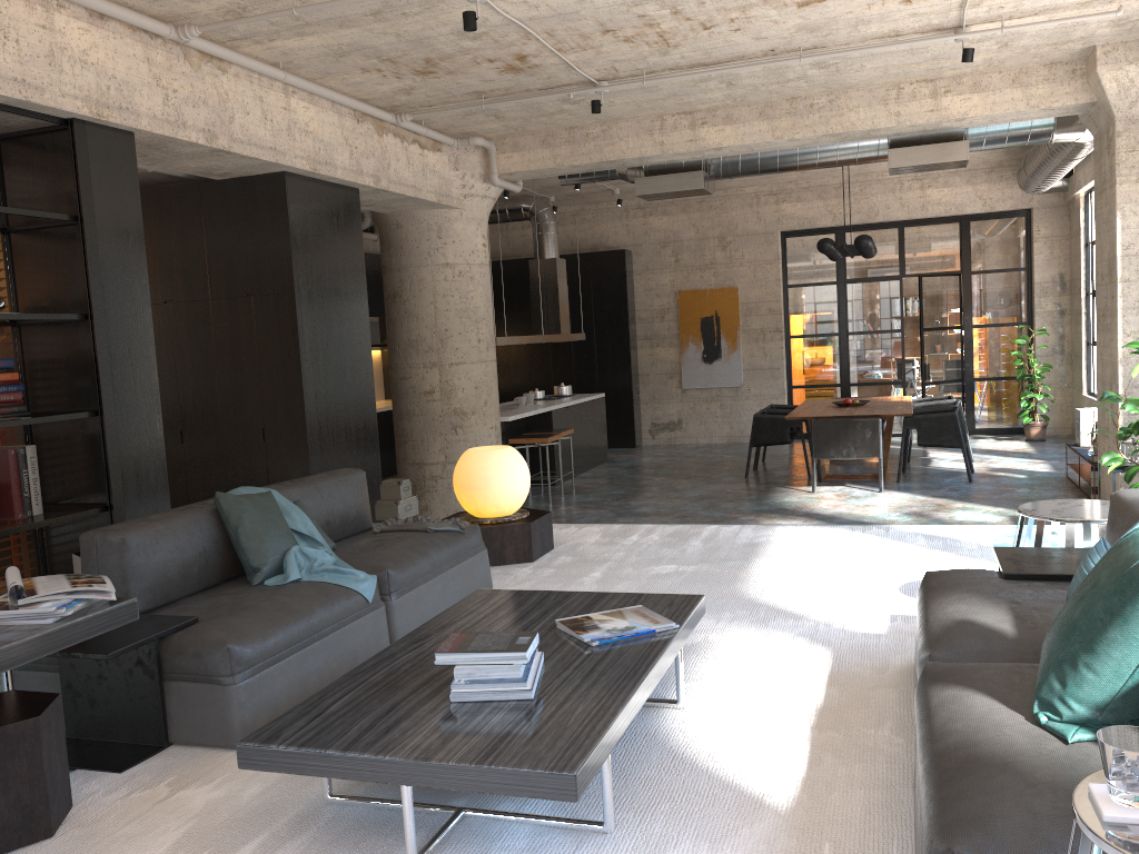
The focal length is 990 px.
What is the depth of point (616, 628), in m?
3.233
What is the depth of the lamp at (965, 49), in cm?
667.7
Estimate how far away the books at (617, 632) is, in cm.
323.8
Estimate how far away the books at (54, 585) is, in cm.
298.6
